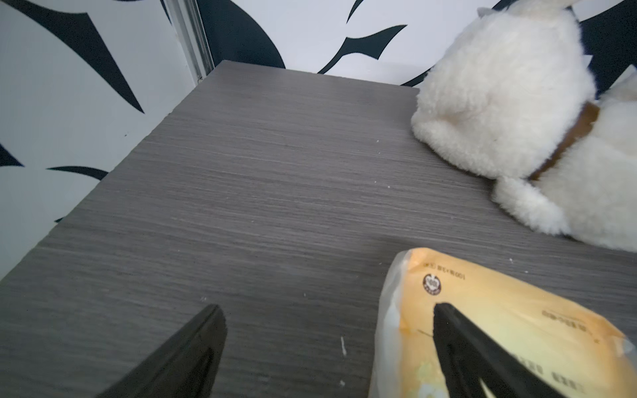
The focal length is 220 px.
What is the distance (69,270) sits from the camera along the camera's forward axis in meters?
0.16

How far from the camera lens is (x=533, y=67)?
164 millimetres

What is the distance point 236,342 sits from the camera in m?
0.14

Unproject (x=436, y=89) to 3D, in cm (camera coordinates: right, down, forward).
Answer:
(11.3, -9.7, 22.5)

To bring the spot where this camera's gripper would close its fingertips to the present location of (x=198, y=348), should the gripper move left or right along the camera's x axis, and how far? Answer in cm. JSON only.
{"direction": "left", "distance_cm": 4.1}

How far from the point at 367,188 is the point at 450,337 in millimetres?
149

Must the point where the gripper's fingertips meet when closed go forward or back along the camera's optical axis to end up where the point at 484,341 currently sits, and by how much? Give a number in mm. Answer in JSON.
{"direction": "back", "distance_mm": 20}

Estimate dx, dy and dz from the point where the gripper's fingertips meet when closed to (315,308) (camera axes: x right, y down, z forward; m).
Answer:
(-0.006, 0.023, 0.054)

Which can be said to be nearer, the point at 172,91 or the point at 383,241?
the point at 383,241

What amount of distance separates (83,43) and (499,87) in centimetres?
41.7

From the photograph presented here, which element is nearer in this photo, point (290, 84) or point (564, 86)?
point (564, 86)

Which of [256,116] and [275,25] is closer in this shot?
[256,116]

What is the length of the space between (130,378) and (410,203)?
210 millimetres

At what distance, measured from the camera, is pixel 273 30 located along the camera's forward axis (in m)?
0.37

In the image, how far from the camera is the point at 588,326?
113mm

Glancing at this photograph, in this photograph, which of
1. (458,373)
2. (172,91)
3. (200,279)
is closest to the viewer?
(458,373)

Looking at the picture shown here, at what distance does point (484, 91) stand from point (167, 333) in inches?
11.23

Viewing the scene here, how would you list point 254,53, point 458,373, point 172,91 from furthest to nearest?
point 254,53
point 172,91
point 458,373

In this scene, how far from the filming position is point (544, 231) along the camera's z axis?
0.659 ft

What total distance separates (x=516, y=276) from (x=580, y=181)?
0.08 metres

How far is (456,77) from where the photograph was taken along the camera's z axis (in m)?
0.20

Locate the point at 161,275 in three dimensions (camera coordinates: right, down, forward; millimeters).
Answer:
(-116, 56, 159)

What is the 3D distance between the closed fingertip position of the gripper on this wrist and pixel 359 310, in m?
0.06

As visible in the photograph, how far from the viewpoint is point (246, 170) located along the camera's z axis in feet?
0.75

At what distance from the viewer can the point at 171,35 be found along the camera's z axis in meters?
0.35

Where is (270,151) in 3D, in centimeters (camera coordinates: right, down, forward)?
(-6.0, -4.2, 25.0)

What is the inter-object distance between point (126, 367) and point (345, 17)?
43.7cm
